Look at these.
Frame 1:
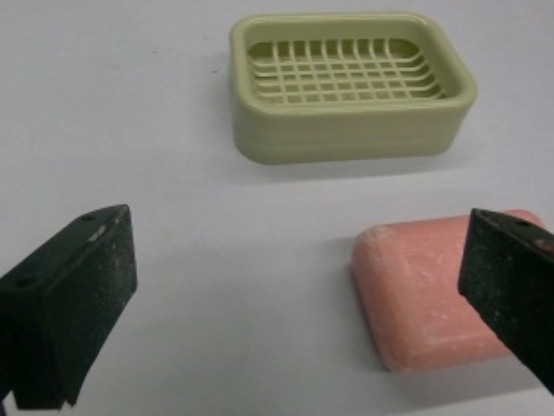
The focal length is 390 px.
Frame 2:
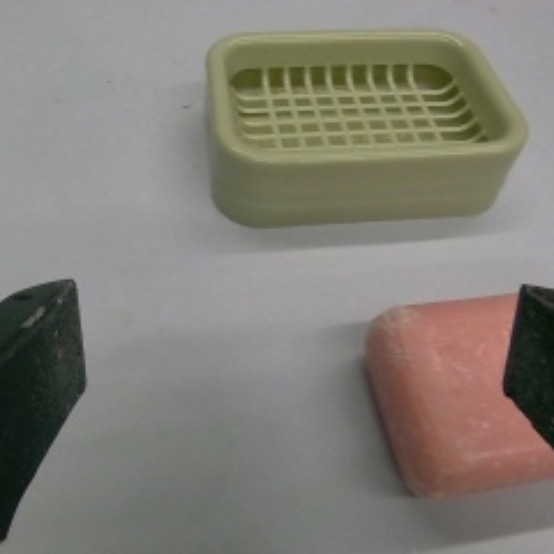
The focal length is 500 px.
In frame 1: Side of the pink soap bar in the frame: right.
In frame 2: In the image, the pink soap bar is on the right.
